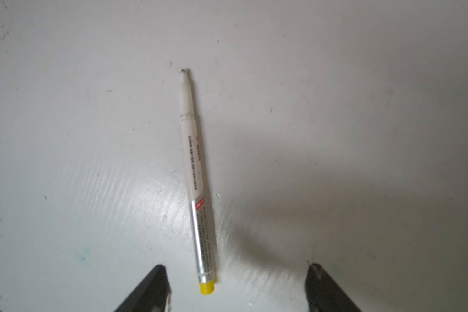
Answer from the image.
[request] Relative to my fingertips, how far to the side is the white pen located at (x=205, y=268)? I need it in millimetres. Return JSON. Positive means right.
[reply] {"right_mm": -18}
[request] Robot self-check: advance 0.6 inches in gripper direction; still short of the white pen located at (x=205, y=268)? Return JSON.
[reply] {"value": true}
